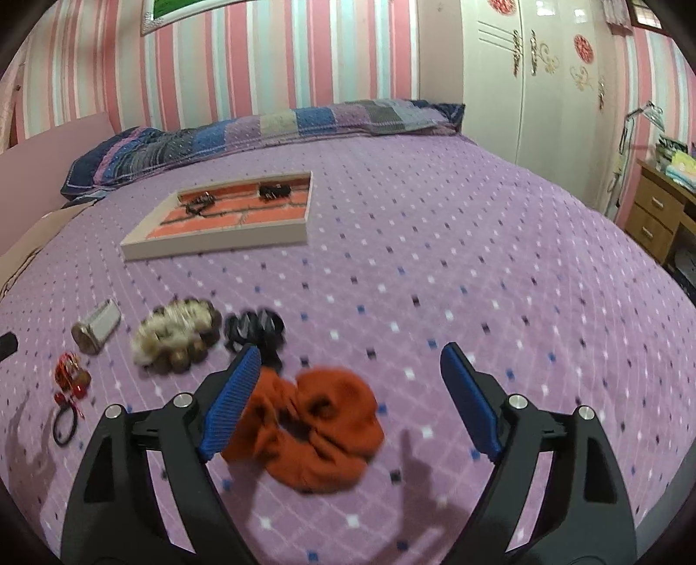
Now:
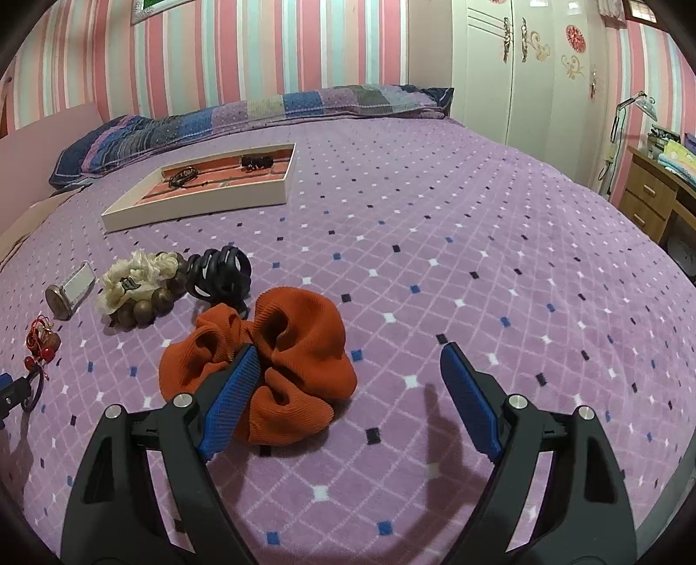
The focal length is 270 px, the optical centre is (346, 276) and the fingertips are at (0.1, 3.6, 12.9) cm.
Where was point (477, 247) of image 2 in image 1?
[490, 297]
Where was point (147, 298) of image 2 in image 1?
[183, 349]
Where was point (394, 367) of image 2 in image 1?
[413, 418]
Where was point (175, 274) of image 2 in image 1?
[209, 328]
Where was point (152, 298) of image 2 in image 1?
[188, 349]
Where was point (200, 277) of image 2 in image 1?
[238, 339]
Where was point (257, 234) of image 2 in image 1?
[283, 280]
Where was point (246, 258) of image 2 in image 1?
[279, 318]
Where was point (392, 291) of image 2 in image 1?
[412, 347]
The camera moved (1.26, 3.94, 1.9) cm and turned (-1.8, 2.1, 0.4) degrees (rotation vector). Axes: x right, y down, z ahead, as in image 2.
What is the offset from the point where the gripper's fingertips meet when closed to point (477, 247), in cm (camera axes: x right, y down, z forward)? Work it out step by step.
Same point in image 1: (490, 297)
Lens distortion: too large to triangulate
Depth by eye ≈ 23.2 cm
Right of the camera ≈ 12.4 cm
Down from the camera ≈ -2.7 cm
Offset = (right, down, depth) - fingertips = (12.4, -2.7, 23.2) - (0.1, 3.6, 12.9) = (12.3, -6.3, 10.3) cm
Between the fingers? no
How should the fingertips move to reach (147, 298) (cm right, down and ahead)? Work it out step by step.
Same point in image 1: (183, 349)
Lens distortion: too large to triangulate
Depth by eye ≈ 17.1 cm
Right of the camera ≈ -15.9 cm
Down from the camera ≈ 1.8 cm
Offset = (right, down, depth) - fingertips = (-15.9, 1.8, 17.1) - (0.1, 3.6, 12.9) = (-16.0, -1.8, 4.2) cm
Between the fingers? no
